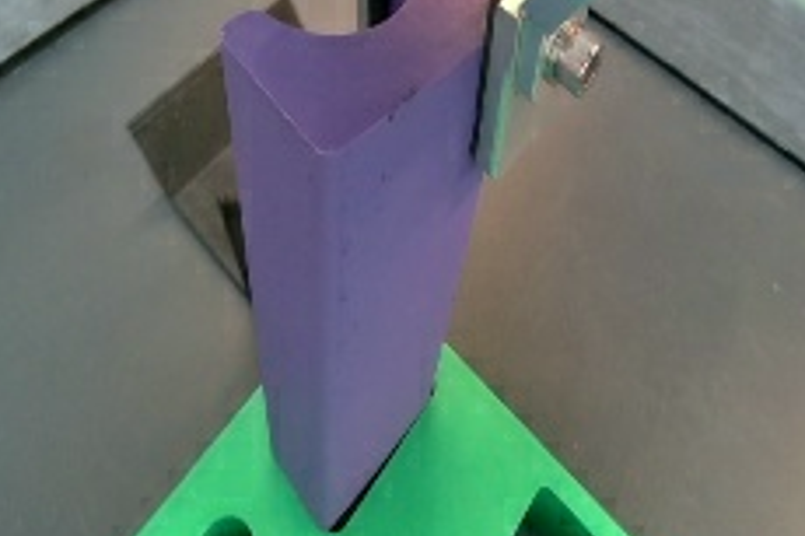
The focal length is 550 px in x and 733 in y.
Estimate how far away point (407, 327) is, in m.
0.175
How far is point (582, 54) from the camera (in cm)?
11.5
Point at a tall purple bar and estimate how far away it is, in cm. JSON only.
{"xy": [358, 176], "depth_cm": 11.4}
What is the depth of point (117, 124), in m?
0.358
